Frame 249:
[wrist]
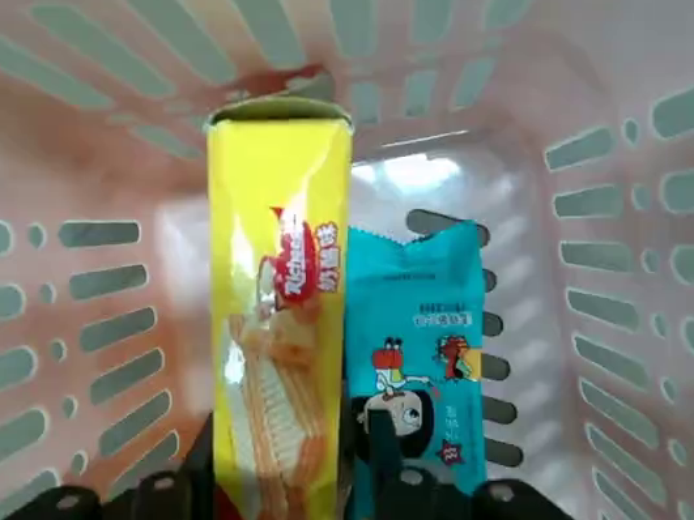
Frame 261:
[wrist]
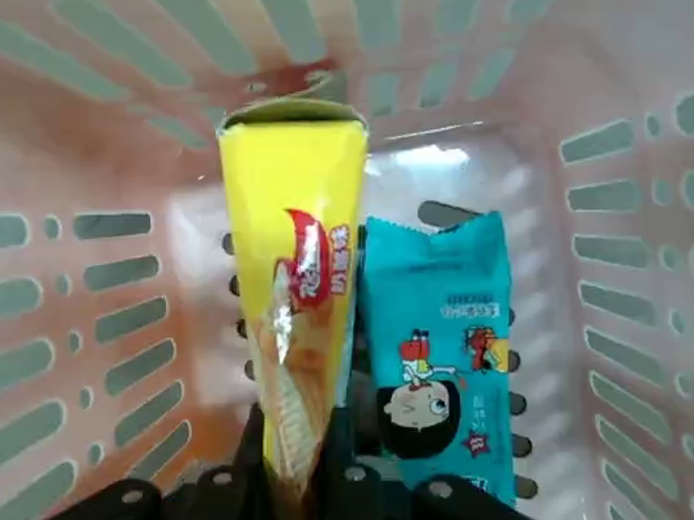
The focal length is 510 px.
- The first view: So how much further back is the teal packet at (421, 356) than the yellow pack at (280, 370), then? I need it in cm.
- 6.2 cm
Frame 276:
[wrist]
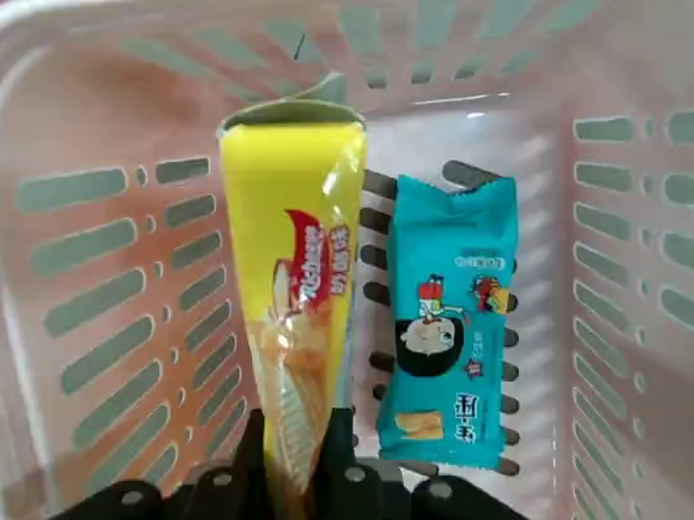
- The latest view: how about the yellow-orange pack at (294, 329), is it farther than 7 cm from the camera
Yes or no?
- yes
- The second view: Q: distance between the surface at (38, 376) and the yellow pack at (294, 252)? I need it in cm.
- 7.8 cm
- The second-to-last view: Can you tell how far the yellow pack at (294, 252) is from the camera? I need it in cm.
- 10.8 cm
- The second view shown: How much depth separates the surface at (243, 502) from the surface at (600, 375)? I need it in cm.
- 7.9 cm
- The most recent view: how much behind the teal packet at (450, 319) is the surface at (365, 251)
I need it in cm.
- 3.3 cm
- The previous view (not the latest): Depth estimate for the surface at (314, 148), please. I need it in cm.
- 10.9 cm
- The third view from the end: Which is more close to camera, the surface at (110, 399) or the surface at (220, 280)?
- the surface at (220, 280)
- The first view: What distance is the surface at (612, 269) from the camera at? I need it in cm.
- 15.0 cm
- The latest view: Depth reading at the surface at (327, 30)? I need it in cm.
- 11.3 cm
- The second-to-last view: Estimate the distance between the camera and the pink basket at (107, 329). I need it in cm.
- 15.8 cm
